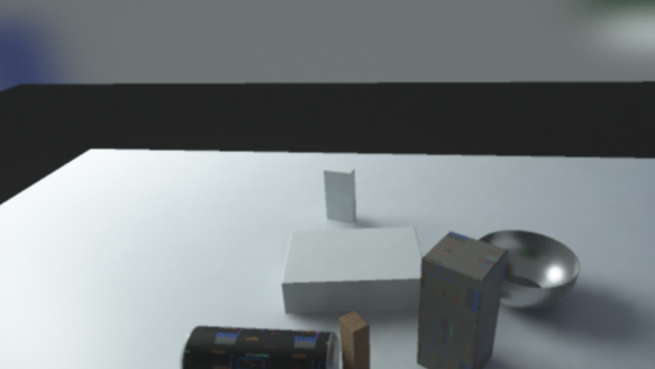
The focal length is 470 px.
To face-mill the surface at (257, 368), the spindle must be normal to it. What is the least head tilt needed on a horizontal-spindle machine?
28 degrees

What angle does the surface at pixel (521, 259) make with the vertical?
39 degrees

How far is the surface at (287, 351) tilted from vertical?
63 degrees

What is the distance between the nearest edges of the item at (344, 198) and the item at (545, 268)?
19 cm

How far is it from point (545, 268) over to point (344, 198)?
27 cm

